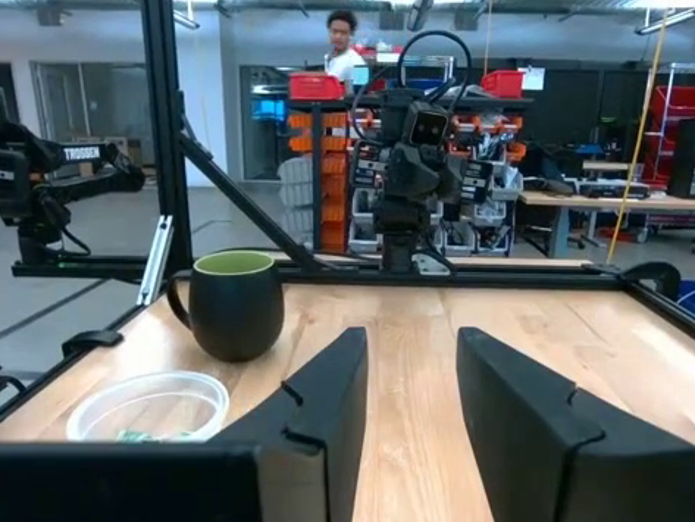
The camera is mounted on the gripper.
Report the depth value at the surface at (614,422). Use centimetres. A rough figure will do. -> about 6 cm
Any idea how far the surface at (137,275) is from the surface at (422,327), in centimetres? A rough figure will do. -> about 49 cm
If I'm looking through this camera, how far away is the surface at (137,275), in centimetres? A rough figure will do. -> about 80 cm
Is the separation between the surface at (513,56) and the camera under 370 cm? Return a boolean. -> false
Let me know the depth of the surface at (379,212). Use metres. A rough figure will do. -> about 0.75 m
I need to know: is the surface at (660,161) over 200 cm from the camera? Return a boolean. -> true
